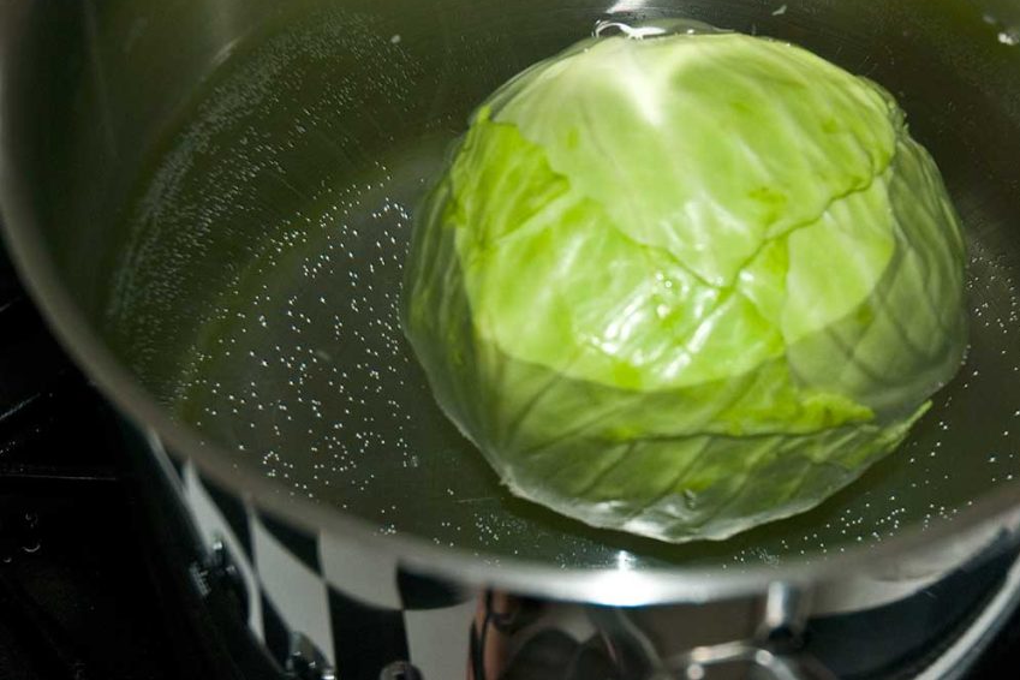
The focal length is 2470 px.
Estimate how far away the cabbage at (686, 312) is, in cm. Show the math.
Edges: (402, 284), (966, 281)
Physical span: about 14.8 cm
Span in the image = sqrt((966 - 402)^2 + (284 - 281)^2) = 564 px
Depth = focal length * physical span / span in the image = 2470 * 14.8 / 564 = 64.8 cm
